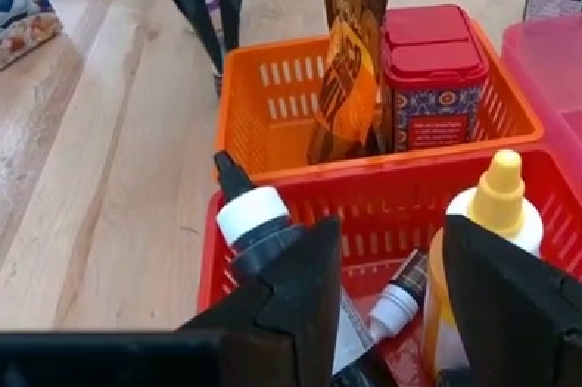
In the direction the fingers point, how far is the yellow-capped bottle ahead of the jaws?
about 1.3 cm
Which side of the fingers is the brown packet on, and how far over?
left by 1.0 cm
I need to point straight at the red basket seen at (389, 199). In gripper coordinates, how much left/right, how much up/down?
right by 0.9 cm; down by 3.8 cm
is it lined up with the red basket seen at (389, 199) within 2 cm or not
no
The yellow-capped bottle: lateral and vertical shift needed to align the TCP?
right by 2.7 cm; up by 0.1 cm
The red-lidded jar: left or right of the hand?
right
